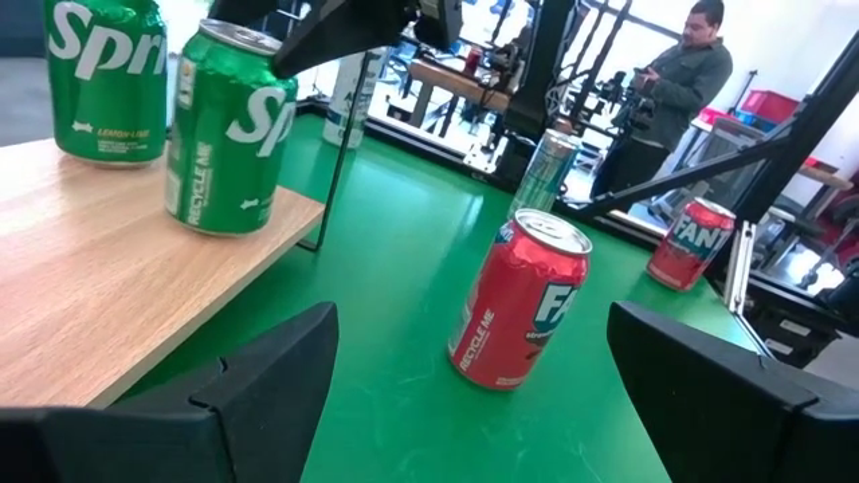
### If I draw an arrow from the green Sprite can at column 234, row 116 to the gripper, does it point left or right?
right

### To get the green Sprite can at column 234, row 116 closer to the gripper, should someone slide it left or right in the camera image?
right

